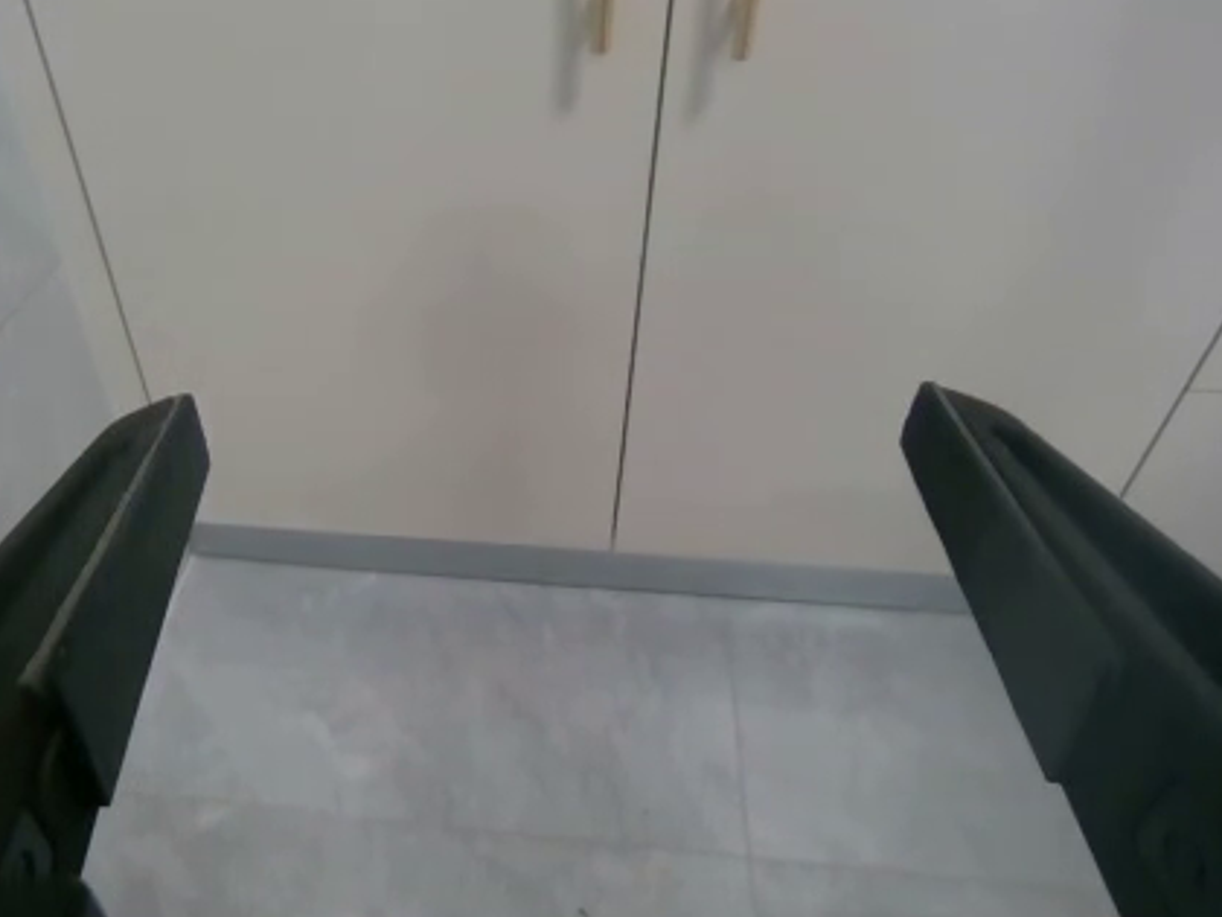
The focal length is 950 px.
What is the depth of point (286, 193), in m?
0.69
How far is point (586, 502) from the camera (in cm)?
88.6
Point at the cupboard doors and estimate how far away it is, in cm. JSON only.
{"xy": [432, 193], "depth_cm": 67.8}
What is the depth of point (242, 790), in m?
0.86
